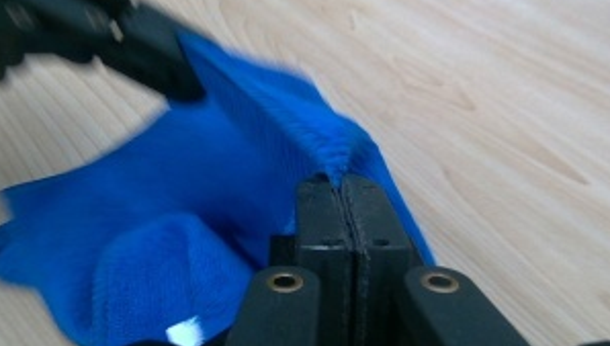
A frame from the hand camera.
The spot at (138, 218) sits 8.4 in from the camera.
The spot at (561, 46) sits 12.0 in from the camera.
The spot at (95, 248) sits 8.0 in from the camera.
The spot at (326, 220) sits 3.5 in from the camera.
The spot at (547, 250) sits 8.5 in from the camera.
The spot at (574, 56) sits 11.8 in from the camera.
